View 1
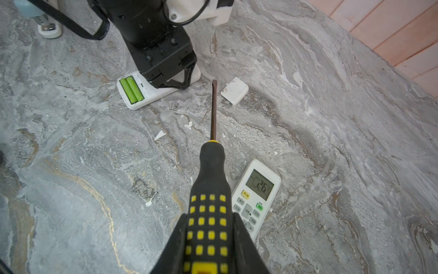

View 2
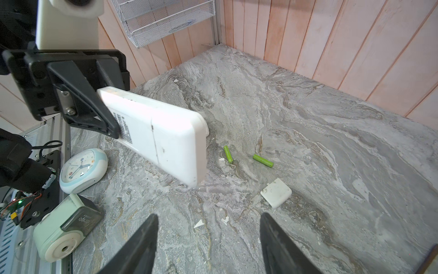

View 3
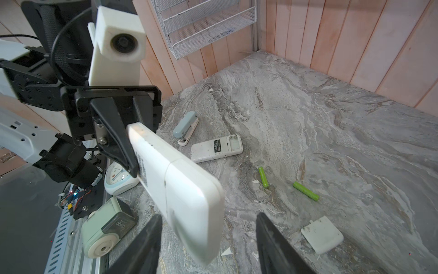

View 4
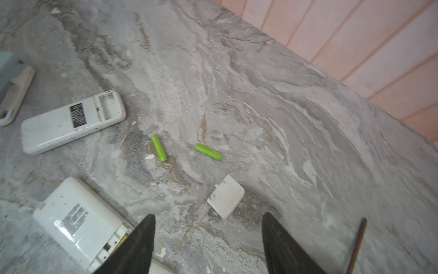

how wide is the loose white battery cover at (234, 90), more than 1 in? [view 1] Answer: Yes.
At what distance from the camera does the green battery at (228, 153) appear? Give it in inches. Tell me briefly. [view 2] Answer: Looks like 13.7 in.
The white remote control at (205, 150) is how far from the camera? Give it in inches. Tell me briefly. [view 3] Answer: That's 15.4 in.
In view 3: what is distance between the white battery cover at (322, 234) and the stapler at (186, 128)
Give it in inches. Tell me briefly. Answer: Roughly 13.8 in in a straight line.
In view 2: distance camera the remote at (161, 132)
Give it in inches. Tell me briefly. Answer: The depth is 4.2 in.
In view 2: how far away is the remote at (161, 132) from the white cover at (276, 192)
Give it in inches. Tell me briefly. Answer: Somewhere around 10.2 in.
